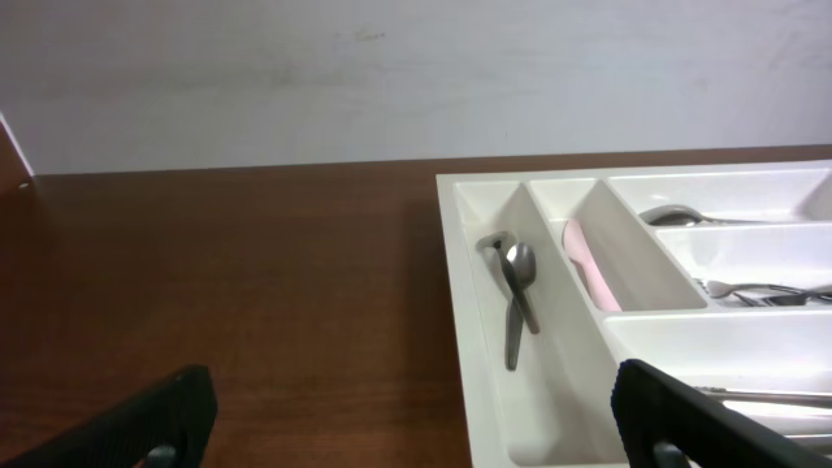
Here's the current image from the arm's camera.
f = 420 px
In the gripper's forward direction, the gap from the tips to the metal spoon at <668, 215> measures 13.4 inches.
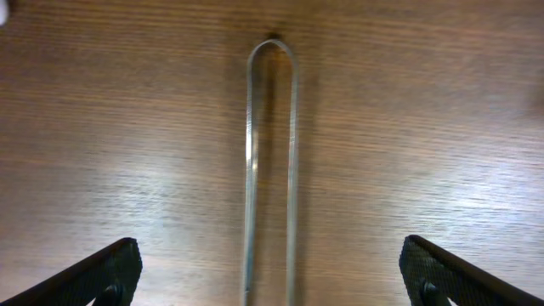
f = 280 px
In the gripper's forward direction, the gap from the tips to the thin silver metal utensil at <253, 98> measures 2.9 inches.
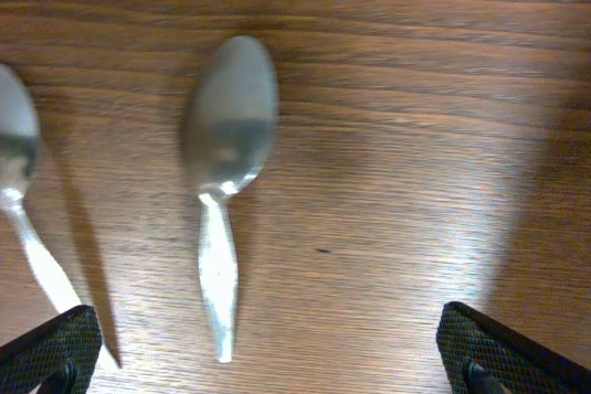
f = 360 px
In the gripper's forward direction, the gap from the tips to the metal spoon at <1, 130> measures 1.6 inches.
